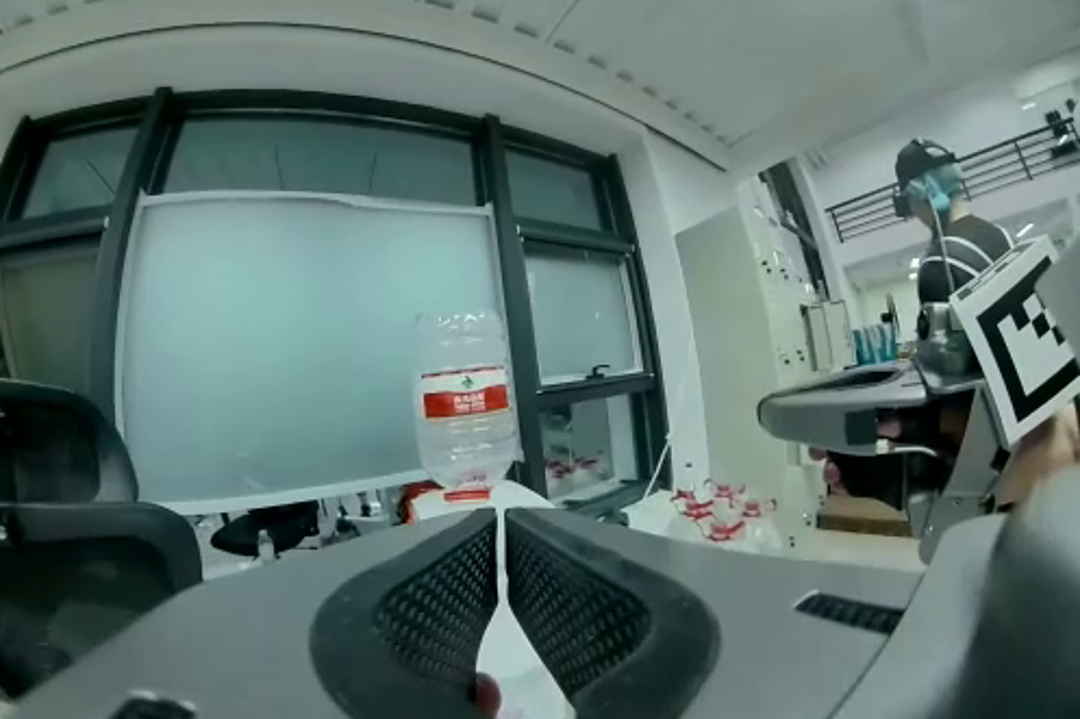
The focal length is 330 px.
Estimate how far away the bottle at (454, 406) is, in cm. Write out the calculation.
True size: about 20.2 cm
Edge pixels: (418, 406), (509, 406)
Size in the image = 509 - 418 = 91 px
Distance from the camera = focal length * true size / size in the image = 330 * 20.2 / 91 = 73.3 cm
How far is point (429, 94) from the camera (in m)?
1.36
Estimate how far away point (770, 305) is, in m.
1.25
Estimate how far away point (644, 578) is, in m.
0.06
